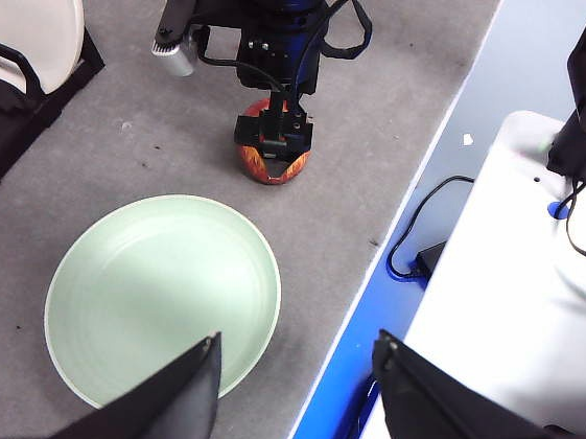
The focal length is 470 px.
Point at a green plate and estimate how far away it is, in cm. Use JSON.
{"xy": [171, 271], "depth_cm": 44.3}
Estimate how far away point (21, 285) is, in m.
0.442
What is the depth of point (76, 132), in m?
0.513
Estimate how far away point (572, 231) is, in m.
0.447
